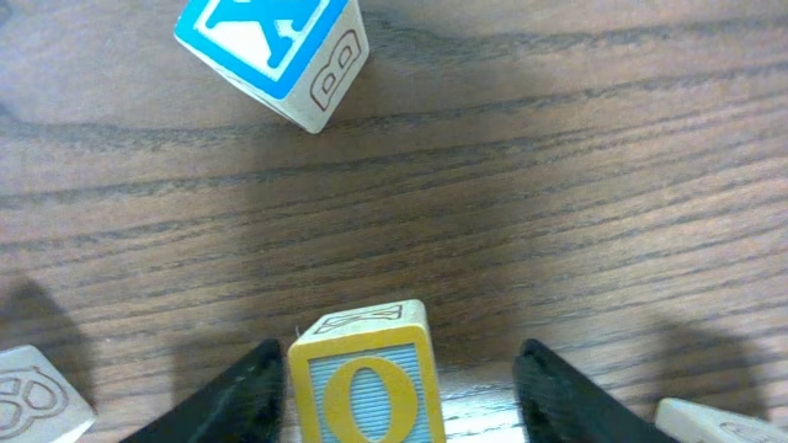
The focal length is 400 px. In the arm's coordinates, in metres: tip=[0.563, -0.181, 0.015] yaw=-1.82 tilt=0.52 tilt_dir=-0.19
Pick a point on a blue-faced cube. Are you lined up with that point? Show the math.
Blue-faced cube: at (362, 361)
Going straight down, the gripper lands at: (393, 363)
Offset right in the picture ≈ -0.005 m
Offset up in the picture ≈ 0.005 m
Picture right, in the arm's axes = (cos(yaw), sin(yaw)) = (cos(-1.82), sin(-1.82)) = (-0.247, -0.969)
Picture up, in the arm's axes = (-sin(yaw), cos(yaw)) = (0.969, -0.247)
Move = offset right * picture right + offset up * picture up = -0.005 * (-0.247, -0.969) + 0.005 * (0.969, -0.247) = (0.006, 0.004) m
New position = tip + move = (0.563, -0.181) + (0.006, 0.004) = (0.569, -0.177) m
Distance to move = sqrt(0.006^2 + 0.004^2) = 0.007 m
Lined up (within 0.02 m)? 0.007 < 0.02, so yes
